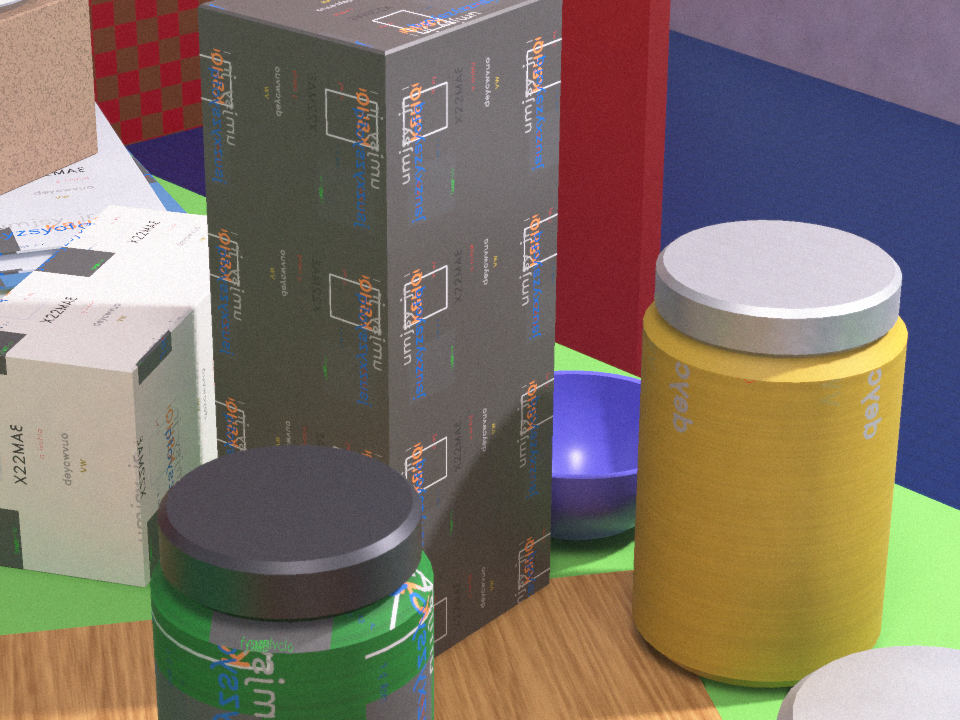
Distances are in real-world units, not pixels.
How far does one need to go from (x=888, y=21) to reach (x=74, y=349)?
3.155 meters

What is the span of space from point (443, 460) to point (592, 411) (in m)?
0.141

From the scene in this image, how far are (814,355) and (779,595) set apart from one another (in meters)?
0.075

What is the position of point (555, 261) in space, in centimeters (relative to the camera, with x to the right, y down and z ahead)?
(2.3, -3.0, 71.7)

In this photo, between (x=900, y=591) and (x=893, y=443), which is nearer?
(x=893, y=443)

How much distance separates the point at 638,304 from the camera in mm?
2504

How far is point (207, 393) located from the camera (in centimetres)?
79.6

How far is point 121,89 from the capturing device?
3.551m

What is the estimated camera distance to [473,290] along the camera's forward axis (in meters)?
0.688

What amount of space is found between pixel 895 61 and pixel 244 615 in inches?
132.69

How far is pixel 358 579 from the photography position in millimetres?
515

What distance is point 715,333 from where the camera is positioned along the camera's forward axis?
66.7cm

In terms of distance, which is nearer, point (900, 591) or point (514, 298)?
point (514, 298)

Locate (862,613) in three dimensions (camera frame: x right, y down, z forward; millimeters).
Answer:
(113, 75, 708)

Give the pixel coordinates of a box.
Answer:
[394, 260]

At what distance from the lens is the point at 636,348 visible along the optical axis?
2.526m

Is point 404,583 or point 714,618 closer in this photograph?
point 404,583

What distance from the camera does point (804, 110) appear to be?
12.329 ft
